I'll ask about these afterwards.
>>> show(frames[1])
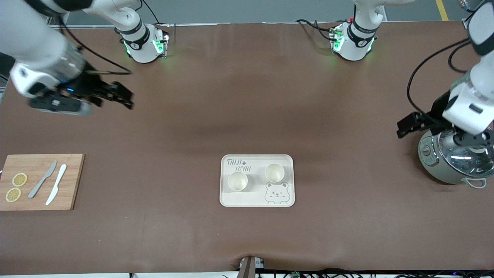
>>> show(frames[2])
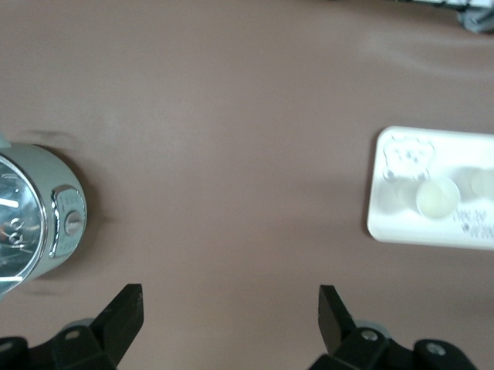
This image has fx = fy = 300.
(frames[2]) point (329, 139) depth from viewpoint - 579 mm
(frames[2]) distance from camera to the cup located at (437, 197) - 535 mm
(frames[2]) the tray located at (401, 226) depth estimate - 598 mm
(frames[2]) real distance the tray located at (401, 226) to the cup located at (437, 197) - 93 mm
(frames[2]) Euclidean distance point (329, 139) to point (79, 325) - 538 mm
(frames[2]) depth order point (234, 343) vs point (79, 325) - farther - point (234, 343)
